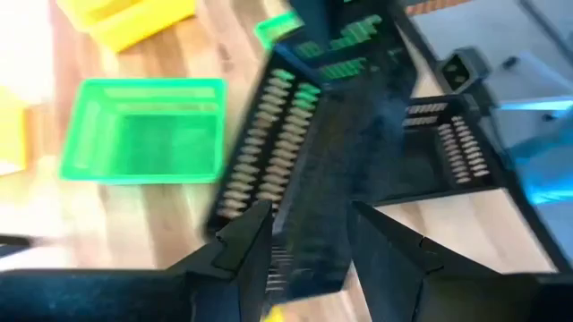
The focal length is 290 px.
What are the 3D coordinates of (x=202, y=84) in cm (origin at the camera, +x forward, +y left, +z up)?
(32.0, 9.5, 8.8)

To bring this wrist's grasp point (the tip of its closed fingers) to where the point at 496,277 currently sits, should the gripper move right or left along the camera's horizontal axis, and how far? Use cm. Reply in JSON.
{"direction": "right", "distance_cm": 2.0}

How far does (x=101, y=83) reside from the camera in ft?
1.02

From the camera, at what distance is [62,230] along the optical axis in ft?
1.01

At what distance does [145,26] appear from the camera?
0.39m

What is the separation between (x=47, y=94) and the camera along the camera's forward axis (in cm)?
36.4

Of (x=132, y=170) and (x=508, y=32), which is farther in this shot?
(x=508, y=32)

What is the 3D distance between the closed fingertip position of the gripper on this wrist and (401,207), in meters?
0.26

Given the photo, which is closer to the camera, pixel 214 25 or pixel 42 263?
pixel 42 263

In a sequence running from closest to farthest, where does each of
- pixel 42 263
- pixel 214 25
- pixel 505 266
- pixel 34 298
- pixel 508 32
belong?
pixel 34 298 → pixel 42 263 → pixel 505 266 → pixel 214 25 → pixel 508 32

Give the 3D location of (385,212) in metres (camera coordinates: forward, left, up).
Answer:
(0.333, -0.111, -0.056)

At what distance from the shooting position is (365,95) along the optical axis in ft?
0.56

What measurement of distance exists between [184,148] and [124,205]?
0.09 m

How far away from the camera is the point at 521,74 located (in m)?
1.57

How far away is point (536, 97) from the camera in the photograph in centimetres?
151.5

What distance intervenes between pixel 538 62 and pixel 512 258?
6.082 ft

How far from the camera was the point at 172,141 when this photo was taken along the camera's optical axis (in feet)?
1.15

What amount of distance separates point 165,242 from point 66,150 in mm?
133

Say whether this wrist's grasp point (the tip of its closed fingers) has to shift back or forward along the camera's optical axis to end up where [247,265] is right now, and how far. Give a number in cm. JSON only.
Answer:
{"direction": "back", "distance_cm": 4.6}

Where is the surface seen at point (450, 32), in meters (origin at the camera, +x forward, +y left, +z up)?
(1.651, -0.932, 0.754)

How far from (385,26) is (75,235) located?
0.35 metres

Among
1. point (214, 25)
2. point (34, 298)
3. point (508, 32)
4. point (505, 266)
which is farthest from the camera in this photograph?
point (508, 32)

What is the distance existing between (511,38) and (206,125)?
2.03 m

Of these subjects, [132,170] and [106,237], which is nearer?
[106,237]

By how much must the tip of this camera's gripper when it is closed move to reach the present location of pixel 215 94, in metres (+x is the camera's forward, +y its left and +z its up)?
(0.225, 0.095, 0.099)

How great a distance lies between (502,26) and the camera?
169.6 cm

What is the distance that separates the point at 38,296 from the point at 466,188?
1.200ft
